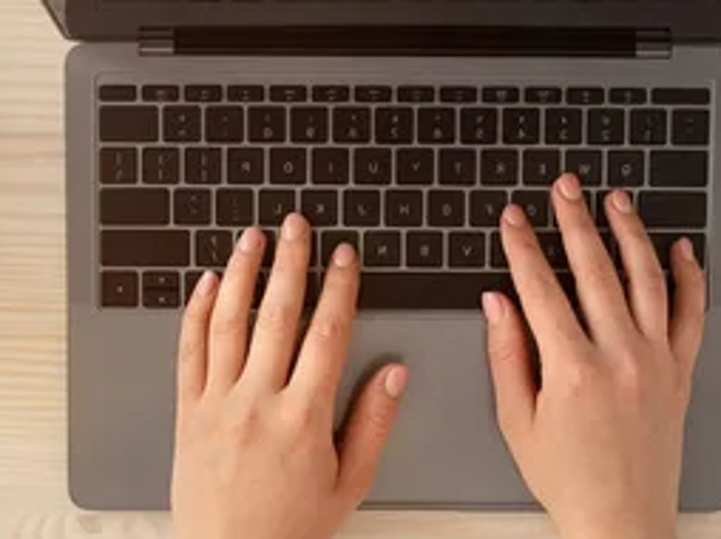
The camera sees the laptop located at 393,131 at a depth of 28.5in.
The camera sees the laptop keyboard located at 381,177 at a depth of 28.6in.
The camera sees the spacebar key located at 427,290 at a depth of 29.0in.
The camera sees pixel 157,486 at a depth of 29.4in.
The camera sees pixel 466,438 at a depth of 29.3in.
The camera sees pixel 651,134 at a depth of 28.6in.
